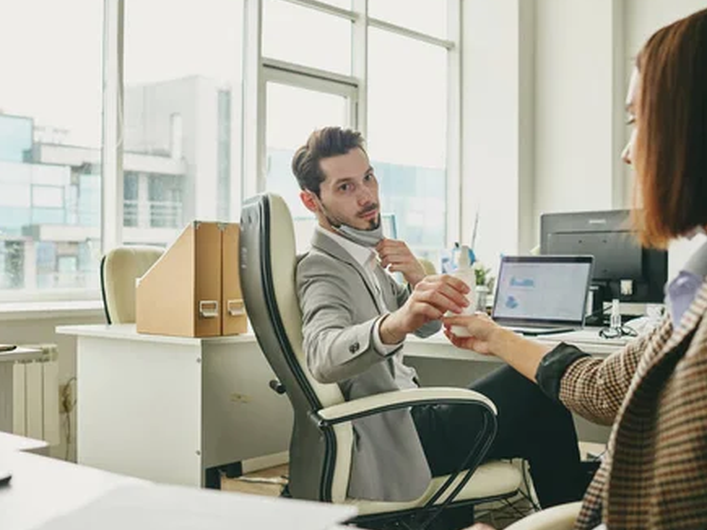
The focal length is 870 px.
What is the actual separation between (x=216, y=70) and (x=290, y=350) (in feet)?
11.6

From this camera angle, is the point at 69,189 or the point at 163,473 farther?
the point at 69,189

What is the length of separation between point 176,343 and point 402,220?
3929 mm

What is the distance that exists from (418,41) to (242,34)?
1.80 metres

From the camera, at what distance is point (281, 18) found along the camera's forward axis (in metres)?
5.58

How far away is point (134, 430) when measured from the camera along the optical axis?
8.90 feet

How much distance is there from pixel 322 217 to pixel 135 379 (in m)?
0.90

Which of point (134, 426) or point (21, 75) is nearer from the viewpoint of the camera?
point (134, 426)

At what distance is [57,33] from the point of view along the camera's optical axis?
4314mm

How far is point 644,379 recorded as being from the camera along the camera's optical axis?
0.94m

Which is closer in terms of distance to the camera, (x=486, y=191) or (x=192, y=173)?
(x=192, y=173)

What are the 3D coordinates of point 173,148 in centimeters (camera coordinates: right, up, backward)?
(-100, 64, -481)

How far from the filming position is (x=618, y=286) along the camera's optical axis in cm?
324

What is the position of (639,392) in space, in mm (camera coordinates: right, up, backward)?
(309, -138, -939)

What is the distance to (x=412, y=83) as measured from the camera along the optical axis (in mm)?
6599

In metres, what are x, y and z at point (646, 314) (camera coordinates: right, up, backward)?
(1.10, -0.19, -3.26)

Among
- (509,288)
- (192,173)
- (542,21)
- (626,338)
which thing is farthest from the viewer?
(542,21)

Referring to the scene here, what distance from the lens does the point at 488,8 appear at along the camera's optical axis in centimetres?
669

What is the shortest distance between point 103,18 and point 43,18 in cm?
35

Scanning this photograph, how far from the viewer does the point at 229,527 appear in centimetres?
68

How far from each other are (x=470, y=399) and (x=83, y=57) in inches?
131

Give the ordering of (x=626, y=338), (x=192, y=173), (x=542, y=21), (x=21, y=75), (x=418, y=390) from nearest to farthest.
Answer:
(x=418, y=390) < (x=626, y=338) < (x=21, y=75) < (x=192, y=173) < (x=542, y=21)

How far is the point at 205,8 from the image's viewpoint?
510cm
